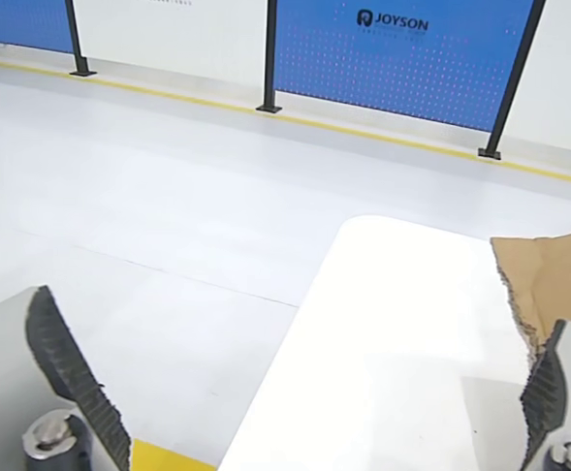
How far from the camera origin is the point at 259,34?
3042 millimetres

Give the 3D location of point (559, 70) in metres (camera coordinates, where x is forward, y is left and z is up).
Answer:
(2.566, -1.507, 0.915)

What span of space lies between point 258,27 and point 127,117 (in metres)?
0.976

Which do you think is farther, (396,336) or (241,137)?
(241,137)

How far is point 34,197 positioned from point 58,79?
1689 mm

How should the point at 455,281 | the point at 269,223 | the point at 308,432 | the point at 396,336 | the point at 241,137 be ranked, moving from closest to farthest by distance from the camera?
the point at 308,432
the point at 396,336
the point at 455,281
the point at 269,223
the point at 241,137

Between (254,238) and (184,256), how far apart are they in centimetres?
28.0

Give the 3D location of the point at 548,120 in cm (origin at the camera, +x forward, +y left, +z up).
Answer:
(268.6, -152.2, 67.2)

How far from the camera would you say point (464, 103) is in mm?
2791

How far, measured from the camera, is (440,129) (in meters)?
2.940

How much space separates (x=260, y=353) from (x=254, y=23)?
7.810ft

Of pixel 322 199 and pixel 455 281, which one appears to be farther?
pixel 322 199

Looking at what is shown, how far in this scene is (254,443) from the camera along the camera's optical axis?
26.1 cm

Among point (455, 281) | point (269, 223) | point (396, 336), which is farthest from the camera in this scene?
point (269, 223)

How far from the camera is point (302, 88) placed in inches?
121.32

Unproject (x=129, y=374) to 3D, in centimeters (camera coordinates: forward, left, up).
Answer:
(117.7, 40.3, -35.6)

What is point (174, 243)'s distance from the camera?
5.628 feet

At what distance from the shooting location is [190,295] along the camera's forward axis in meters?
1.471

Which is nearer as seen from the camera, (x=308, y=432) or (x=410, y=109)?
(x=308, y=432)

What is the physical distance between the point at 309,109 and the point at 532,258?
3021 mm

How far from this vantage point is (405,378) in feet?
1.037

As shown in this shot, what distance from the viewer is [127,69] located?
3.499 meters

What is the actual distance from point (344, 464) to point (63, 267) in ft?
4.911
